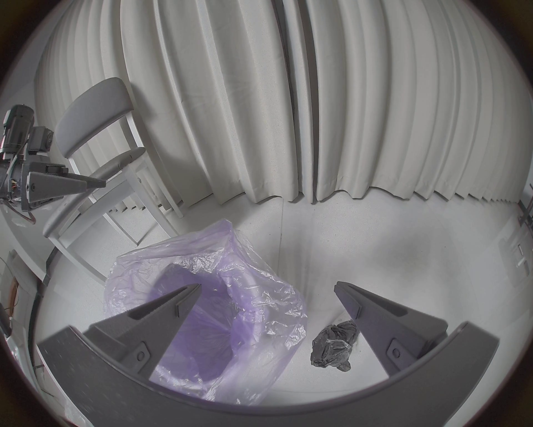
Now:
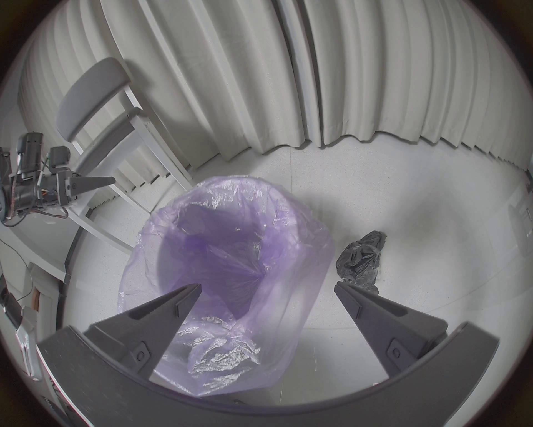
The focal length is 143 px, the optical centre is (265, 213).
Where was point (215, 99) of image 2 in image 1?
[213, 143]
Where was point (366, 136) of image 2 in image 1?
[359, 193]
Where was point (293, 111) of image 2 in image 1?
[289, 166]
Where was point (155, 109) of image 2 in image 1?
[154, 142]
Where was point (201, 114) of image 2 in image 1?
[199, 156]
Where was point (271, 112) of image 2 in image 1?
[268, 164]
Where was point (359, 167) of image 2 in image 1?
[349, 228]
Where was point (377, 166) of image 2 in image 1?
[367, 228]
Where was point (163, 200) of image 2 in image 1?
[151, 233]
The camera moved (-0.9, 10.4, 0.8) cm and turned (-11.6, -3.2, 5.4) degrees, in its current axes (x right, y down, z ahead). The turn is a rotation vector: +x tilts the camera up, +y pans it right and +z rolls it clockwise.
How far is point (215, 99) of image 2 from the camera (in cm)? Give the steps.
Same point in image 1: (213, 143)
Lens distortion: too large to triangulate
Estimated depth: about 51.0 cm
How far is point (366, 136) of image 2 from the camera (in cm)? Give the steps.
Same point in image 1: (359, 193)
Lens distortion: too large to triangulate
Estimated depth: about 51.9 cm
